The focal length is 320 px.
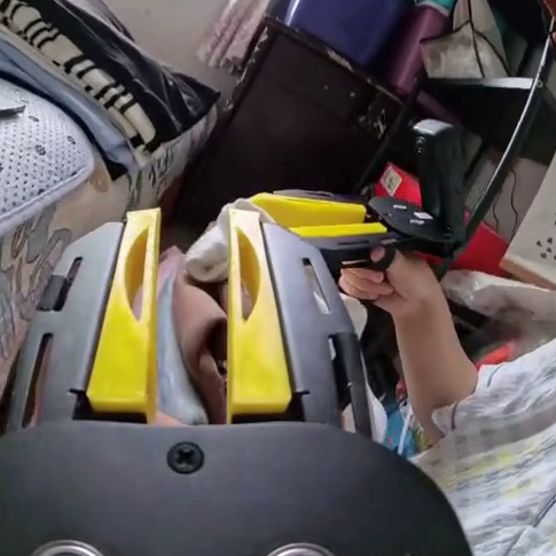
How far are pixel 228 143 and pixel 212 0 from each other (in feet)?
4.62

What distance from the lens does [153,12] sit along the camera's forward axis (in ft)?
5.94

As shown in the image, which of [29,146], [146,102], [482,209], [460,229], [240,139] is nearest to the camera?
[29,146]

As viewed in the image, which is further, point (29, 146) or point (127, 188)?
point (127, 188)

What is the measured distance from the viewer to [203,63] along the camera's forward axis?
6.787 feet

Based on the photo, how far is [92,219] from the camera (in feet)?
1.55

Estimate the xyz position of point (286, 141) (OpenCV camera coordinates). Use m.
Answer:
(0.066, -0.729, 1.659)

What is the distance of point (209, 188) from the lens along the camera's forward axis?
181.2 cm

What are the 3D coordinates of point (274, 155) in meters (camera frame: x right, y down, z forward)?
(-0.001, -0.666, 1.697)

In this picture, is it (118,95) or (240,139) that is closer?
(118,95)

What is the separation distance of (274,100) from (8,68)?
4.507ft

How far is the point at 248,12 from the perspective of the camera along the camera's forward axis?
5.692 ft

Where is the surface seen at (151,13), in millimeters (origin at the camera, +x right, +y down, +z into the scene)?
(-897, -2068, 1813)

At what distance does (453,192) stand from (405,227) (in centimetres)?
8.2

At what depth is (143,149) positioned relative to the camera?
54.7cm

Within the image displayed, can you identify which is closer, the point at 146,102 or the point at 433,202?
the point at 433,202

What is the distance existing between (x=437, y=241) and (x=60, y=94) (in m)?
0.64

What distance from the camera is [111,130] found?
0.47 meters

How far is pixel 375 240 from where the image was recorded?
350 mm

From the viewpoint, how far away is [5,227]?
219 millimetres

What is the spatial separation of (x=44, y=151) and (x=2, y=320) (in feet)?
0.70

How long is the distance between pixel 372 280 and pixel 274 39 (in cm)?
152.1

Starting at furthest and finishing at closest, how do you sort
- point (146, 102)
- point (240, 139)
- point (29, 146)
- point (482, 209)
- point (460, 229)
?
point (240, 139) > point (482, 209) > point (146, 102) > point (460, 229) > point (29, 146)
